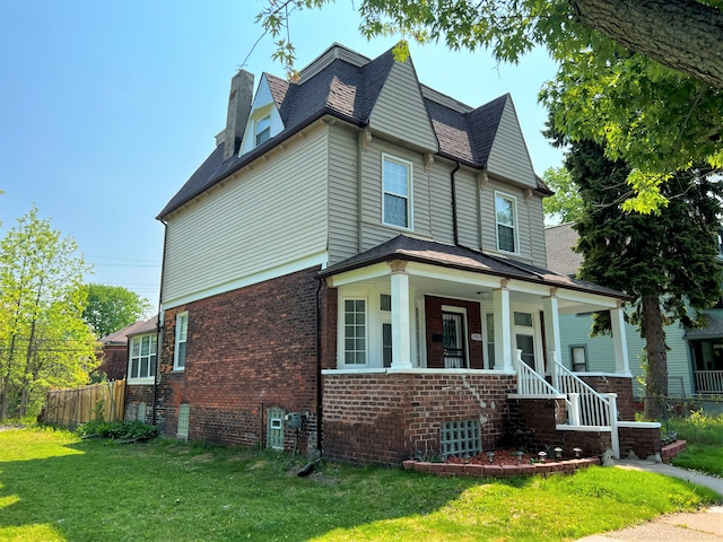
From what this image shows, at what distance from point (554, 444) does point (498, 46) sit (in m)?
6.93

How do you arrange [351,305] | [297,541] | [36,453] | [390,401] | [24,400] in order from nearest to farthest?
[297,541], [390,401], [351,305], [36,453], [24,400]

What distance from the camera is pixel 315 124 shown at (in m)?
12.0

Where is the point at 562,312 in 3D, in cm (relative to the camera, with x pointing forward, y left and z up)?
(1562, -585, -120)

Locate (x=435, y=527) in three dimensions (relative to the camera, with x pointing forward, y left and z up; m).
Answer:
(6.20, -0.86, -2.97)

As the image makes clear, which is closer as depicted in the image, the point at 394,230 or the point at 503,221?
the point at 394,230

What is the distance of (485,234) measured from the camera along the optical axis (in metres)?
14.6

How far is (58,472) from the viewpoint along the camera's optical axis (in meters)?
11.0

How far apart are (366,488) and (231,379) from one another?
6685 mm

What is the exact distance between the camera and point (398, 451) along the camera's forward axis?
8.95m

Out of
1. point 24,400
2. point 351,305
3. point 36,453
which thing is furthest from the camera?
point 24,400

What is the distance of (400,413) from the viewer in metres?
9.02

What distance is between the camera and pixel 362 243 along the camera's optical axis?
11789 mm

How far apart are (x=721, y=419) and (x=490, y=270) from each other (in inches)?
385

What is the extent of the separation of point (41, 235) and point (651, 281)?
97.0 ft

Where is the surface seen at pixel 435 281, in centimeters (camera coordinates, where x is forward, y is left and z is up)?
(1129, -156, -23)

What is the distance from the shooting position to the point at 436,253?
10.7 meters

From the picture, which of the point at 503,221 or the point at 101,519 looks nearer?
the point at 101,519

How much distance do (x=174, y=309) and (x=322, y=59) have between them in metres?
9.24

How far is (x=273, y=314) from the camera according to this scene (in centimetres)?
1262

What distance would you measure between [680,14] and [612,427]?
8.33m

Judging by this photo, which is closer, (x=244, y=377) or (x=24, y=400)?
(x=244, y=377)

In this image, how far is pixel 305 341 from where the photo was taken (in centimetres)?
1139
